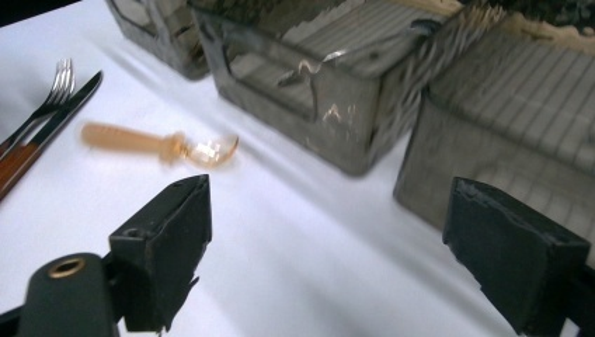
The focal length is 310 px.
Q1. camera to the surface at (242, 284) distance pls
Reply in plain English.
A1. Depth: 6.2 in.

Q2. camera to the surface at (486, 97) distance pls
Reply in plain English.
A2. Depth: 9.2 in.

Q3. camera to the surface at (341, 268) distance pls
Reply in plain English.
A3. Depth: 6.3 in.

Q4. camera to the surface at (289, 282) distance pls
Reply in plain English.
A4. Depth: 6.2 in.

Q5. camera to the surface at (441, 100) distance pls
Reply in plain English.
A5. Depth: 4.7 in.

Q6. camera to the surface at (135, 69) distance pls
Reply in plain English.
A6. Depth: 11.9 in.

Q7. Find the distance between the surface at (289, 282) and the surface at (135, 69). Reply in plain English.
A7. They're about 10.5 in apart.

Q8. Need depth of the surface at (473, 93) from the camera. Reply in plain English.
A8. It's about 9.3 in away.

